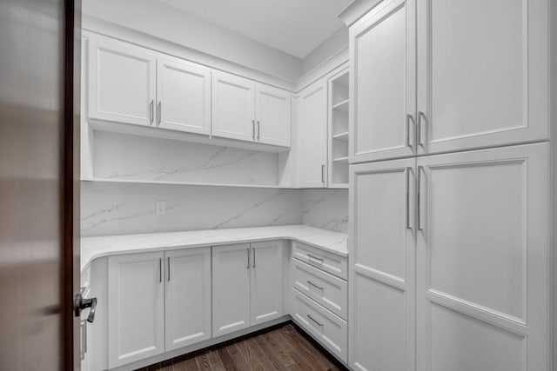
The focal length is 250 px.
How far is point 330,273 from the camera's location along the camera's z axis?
6.18ft

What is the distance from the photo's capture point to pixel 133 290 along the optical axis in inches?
68.2

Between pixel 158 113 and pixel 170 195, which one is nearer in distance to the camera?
pixel 158 113

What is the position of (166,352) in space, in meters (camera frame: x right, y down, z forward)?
(-0.82, 1.22, 1.85)

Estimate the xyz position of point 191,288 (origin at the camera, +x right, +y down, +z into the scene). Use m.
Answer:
(-0.66, 0.78, 1.92)

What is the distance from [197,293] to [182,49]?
1953mm

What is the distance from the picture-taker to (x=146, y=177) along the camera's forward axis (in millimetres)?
2258

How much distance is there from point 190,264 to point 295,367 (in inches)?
42.2

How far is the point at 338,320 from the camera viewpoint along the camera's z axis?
1797 millimetres

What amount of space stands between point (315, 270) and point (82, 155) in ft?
6.34

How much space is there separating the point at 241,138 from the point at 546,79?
197 centimetres

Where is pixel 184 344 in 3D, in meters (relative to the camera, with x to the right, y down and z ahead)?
(-0.70, 1.18, 1.88)

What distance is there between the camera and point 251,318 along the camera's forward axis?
217 centimetres

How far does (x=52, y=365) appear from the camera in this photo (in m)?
0.53

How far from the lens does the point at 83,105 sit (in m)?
1.74

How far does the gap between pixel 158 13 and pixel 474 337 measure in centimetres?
296

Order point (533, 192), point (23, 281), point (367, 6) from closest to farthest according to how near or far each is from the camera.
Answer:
point (23, 281) < point (533, 192) < point (367, 6)

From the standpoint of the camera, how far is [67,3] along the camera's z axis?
62cm

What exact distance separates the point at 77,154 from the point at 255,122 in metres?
1.88

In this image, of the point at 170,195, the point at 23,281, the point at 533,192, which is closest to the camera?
the point at 23,281

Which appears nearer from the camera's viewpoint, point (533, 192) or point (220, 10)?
point (533, 192)

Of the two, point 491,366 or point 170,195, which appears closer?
point 491,366

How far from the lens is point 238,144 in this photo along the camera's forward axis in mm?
2506
